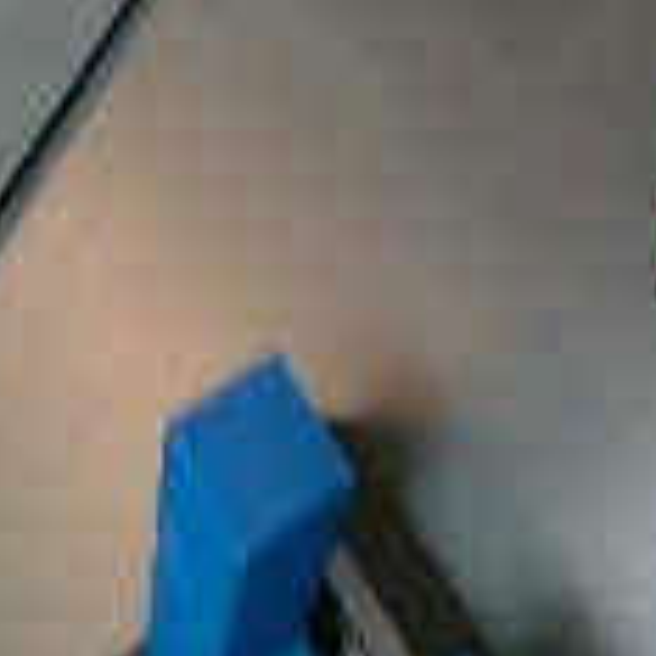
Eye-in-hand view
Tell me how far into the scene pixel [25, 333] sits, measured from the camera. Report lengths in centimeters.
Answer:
35.0
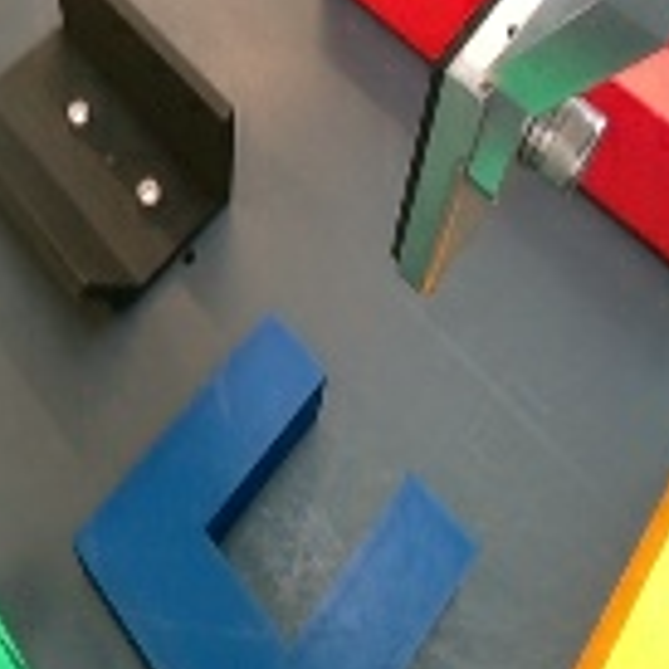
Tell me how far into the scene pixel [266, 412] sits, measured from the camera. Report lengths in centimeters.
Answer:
28.4
